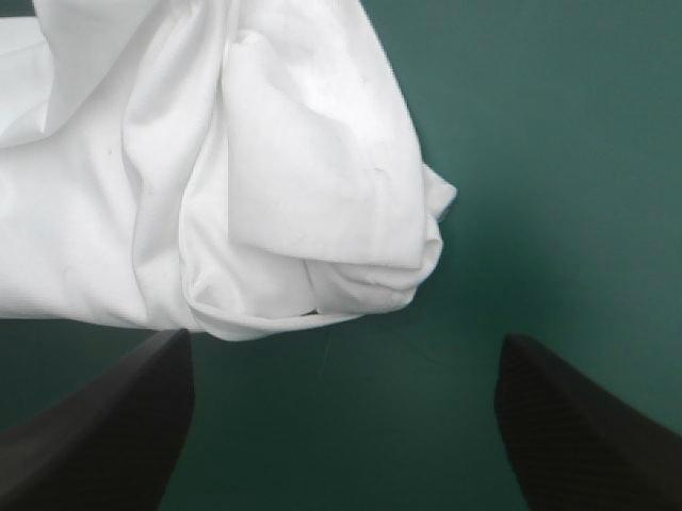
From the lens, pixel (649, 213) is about 20.4 cm away.
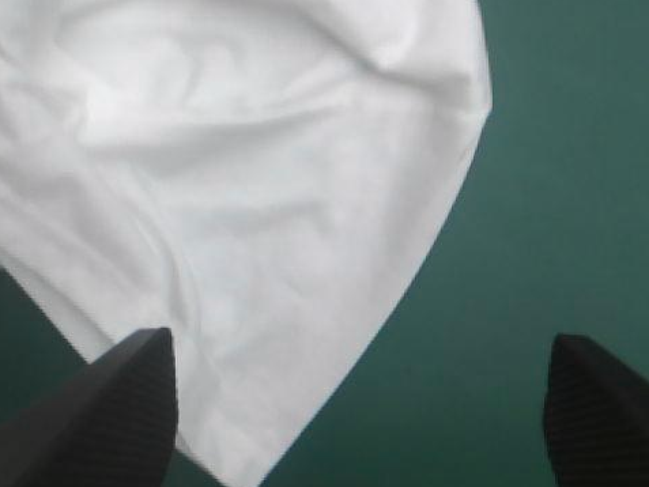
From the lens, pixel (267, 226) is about 29.4 cm away.
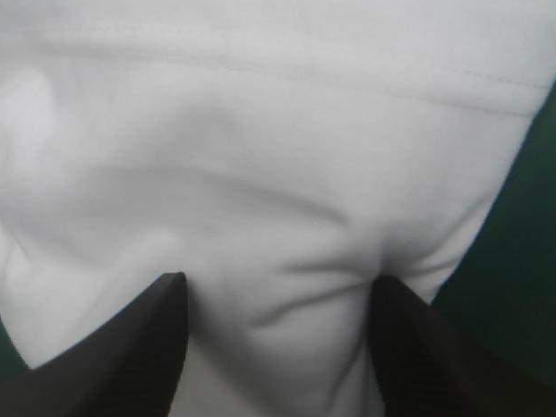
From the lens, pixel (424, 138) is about 10.3 cm away.
